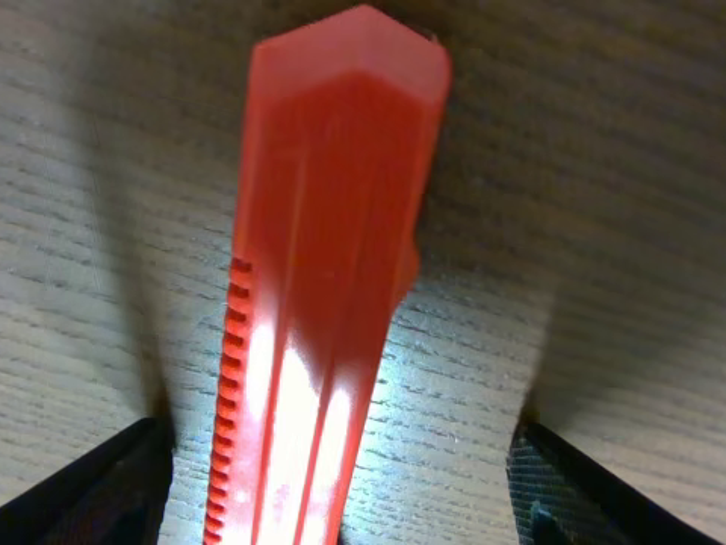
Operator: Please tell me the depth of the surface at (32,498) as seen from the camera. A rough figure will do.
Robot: 0.06 meters
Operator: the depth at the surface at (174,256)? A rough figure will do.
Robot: 0.07 meters
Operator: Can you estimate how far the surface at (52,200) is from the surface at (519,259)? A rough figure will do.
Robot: 0.07 meters
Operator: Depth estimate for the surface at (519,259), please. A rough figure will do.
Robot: 0.08 meters
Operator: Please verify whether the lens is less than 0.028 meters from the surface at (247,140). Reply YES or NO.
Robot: NO
